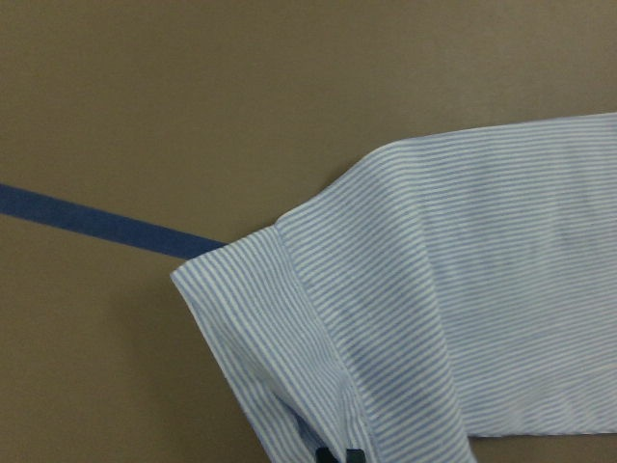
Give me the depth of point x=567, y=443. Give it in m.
0.246 meters from the camera.
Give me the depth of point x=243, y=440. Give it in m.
Point x=243, y=440 sits about 0.204 meters away.
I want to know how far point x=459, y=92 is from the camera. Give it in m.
The depth is 0.253 meters.
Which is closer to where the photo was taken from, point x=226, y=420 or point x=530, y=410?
Point x=226, y=420, it seems.
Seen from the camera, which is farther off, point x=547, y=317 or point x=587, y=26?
Point x=587, y=26 is the farther one.
